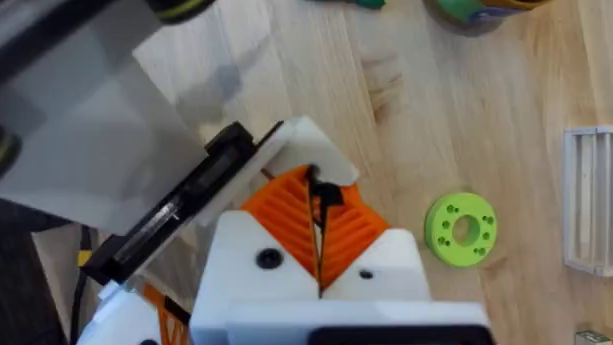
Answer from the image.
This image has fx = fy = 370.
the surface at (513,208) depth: 0.465m
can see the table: yes
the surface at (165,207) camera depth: 0.184m
